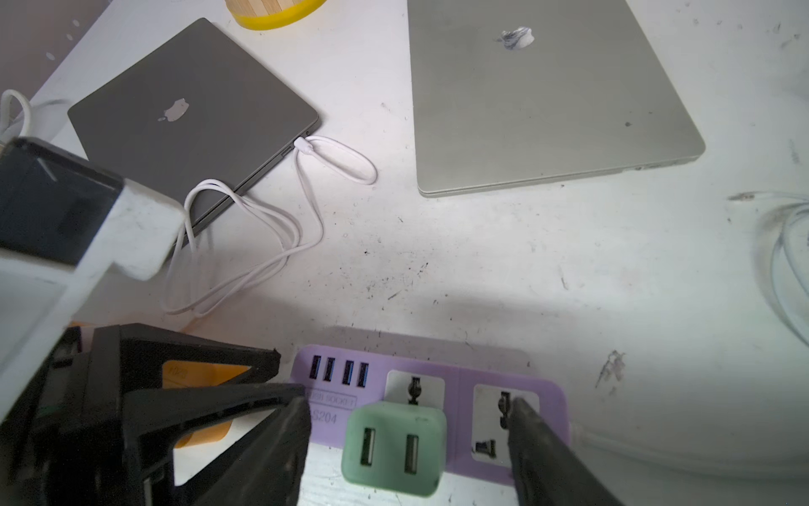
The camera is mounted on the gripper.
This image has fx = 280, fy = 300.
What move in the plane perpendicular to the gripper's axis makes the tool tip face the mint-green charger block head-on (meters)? 0.005 to the left and 0.033 down
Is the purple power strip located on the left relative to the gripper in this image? No
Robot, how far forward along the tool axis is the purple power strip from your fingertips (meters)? 0.055
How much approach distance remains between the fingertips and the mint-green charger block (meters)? 0.009
